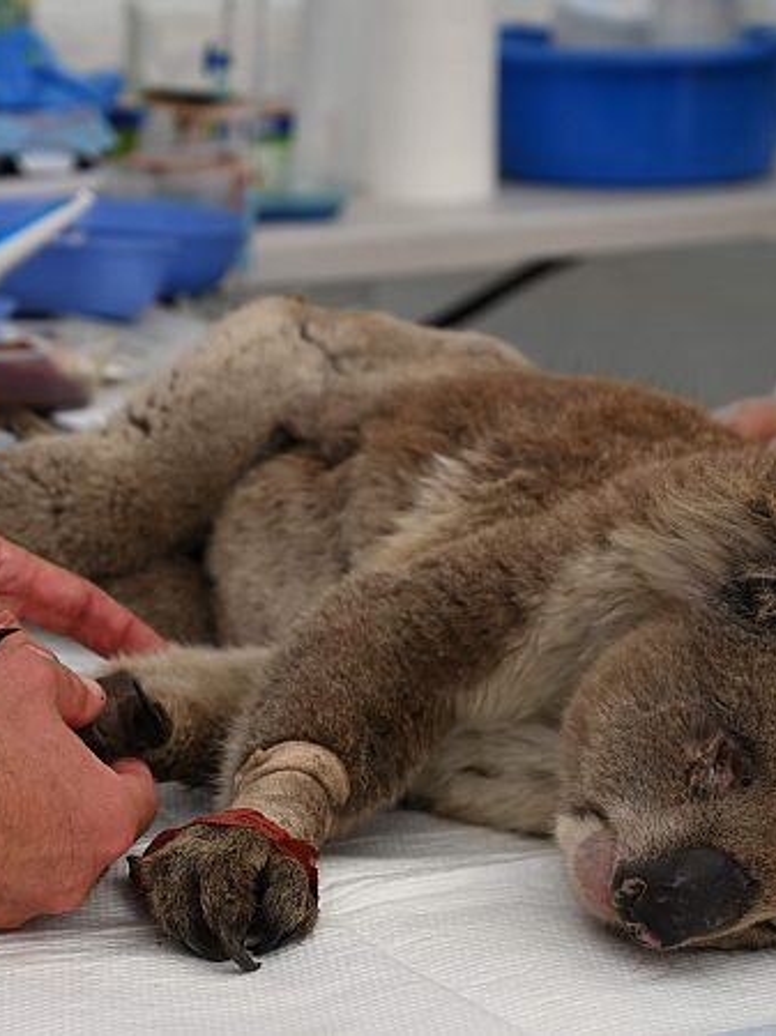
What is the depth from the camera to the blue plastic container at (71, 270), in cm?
290.4
